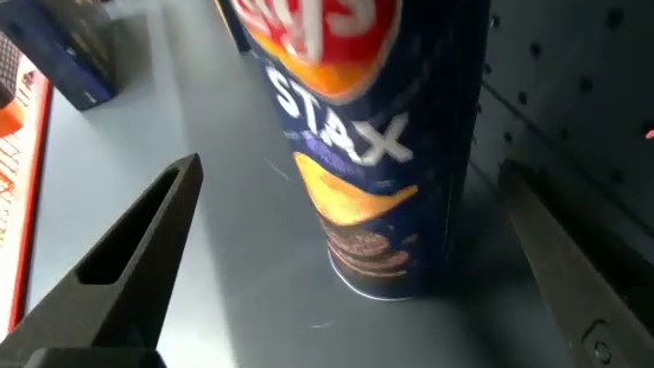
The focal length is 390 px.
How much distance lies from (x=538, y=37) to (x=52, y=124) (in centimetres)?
38.9

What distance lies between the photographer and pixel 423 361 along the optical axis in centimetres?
19.0

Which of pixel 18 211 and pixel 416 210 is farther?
pixel 18 211

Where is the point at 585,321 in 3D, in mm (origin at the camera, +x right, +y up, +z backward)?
(55, -29, -83)

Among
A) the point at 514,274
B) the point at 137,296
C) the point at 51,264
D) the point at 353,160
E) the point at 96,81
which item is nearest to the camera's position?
the point at 137,296

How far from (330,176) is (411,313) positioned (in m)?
0.114

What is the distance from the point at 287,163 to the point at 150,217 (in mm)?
187

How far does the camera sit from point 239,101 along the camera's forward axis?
0.332 metres

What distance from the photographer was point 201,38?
0.394 m

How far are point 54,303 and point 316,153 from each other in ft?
0.237

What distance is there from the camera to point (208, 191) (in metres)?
0.280

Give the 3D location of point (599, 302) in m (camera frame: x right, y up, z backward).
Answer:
(0.054, -0.024, -0.078)

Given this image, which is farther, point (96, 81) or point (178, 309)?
point (96, 81)

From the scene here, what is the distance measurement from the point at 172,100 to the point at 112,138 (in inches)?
2.37

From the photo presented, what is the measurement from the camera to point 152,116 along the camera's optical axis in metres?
0.340

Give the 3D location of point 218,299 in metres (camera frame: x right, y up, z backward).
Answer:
(-0.063, -0.068, -0.229)

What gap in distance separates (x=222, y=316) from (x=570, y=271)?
185mm

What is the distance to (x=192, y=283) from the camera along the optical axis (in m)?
0.239

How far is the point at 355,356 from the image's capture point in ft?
0.645

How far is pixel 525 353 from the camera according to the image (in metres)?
0.184

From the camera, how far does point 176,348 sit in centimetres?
21.7

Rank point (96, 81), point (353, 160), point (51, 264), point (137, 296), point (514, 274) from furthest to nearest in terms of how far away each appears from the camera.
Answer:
point (96, 81) → point (51, 264) → point (514, 274) → point (353, 160) → point (137, 296)
